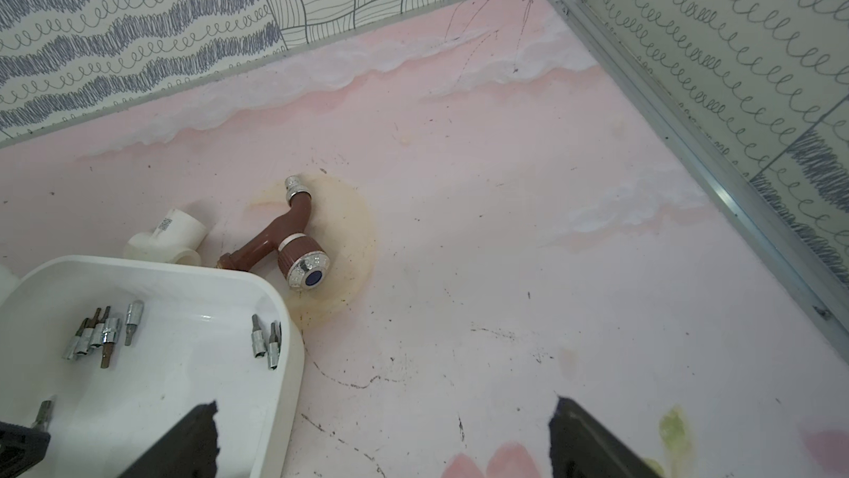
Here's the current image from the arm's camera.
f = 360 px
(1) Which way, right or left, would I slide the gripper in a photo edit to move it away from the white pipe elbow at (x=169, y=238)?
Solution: right
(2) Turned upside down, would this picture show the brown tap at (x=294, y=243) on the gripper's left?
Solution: no
